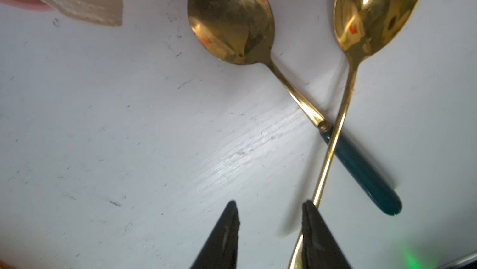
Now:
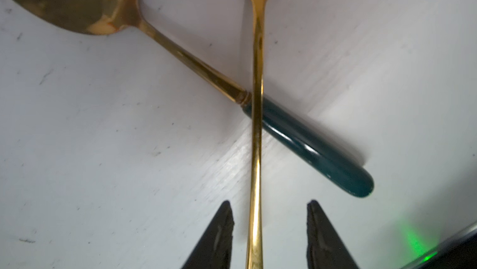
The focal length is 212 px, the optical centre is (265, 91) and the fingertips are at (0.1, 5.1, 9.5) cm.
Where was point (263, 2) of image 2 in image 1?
[357, 64]
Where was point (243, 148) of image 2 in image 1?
[306, 161]
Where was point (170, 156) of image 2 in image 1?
[250, 157]
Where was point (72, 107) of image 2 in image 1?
[193, 108]
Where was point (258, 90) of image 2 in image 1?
[339, 122]
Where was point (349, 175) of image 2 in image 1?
[385, 195]
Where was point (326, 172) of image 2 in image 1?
[369, 190]
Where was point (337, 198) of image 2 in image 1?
[370, 212]
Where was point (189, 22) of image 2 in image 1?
[299, 67]
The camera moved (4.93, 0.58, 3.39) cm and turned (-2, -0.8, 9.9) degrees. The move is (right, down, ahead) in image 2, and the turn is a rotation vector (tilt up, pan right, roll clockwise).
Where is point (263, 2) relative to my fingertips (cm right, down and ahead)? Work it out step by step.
Match in image 1: (357, 64)
Lens distortion: small
Corrected for the turn = (357, 64) rotated by (2, 0.8, -9.9) degrees = (354, 40)
Parallax in x = 354 - 263 = 91 px
Pixels from centre = 354 - 265 = 89 px
Depth = (focal length · move right - pixels from centre · move ahead) / parallax = (212 · 4.93 - 89 · 3.39) / 91 = (1045.16 - 301.71) / 91 = 743.45 / 91 = 8.2 cm
Right of the camera ≈ -0.1 cm
Down from the camera ≈ -3.2 cm
From the fingertips = (right, down, depth) - fingertips = (-0.1, -3.2, 8.2) - (0.1, 5.1, 9.5) = (-0.2, -8.3, -1.3) cm
Would closing now pinch that exact spot? no
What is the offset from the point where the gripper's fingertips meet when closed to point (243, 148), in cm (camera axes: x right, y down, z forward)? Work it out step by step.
Match in image 1: (306, 161)
Lens distortion: small
Corrected for the turn = (306, 161) rotated by (2, 0.8, -9.9) degrees = (319, 145)
Parallax in x = 319 - 243 = 76 px
Pixels from centre = 319 - 265 = 54 px
Depth = (focal length · move right - pixels from centre · move ahead) / parallax = (212 · 4.93 - 54 · 3.39) / 76 = (1045.16 - 183.06) / 76 = 862.1 / 76 = 11.3 cm
Right of the camera ≈ -1.2 cm
Down from the camera ≈ 2.9 cm
From the fingertips = (right, down, depth) - fingertips = (-1.2, 2.9, 11.3) - (0.1, 5.1, 9.5) = (-1.3, -2.2, 1.8) cm
Would closing now pinch that exact spot? no
